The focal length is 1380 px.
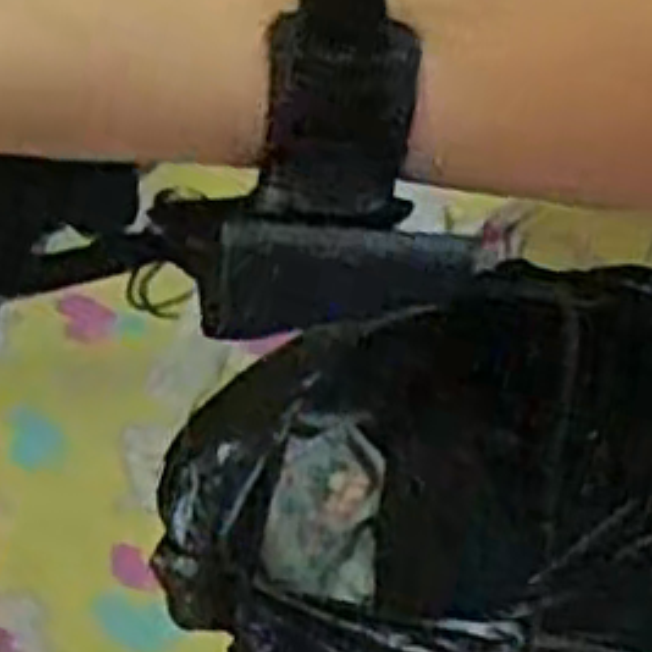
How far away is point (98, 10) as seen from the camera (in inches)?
12.89

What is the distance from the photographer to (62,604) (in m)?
1.02

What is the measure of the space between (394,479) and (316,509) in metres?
0.06

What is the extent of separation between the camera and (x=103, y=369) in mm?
1154

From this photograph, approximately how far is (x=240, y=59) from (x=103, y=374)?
0.84 m

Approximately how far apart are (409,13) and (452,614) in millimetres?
608

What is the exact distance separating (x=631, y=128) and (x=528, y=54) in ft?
0.12

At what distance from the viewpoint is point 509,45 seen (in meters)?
0.33

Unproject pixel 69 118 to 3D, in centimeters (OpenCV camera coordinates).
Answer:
(-6.1, -5.0, 34.4)

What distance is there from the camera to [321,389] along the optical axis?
0.85m

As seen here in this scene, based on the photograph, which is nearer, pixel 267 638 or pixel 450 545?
pixel 267 638

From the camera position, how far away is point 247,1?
0.33m

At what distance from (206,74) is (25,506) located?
79.9 centimetres

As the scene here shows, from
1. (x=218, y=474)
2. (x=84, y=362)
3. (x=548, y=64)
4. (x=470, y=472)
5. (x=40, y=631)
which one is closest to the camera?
(x=548, y=64)

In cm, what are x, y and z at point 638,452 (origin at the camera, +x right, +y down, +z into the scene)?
(19.3, 7.9, 84.3)

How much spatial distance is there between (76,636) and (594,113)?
0.75 metres

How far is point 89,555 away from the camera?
3.402 ft

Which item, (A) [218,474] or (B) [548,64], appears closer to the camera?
(B) [548,64]

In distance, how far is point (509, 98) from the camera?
1.122 feet

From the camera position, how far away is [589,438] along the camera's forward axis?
0.84 metres

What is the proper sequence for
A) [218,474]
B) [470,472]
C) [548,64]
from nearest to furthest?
1. [548,64]
2. [218,474]
3. [470,472]

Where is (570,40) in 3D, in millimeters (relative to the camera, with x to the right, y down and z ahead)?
(59, -69, 330)

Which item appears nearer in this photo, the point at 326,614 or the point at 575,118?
the point at 575,118
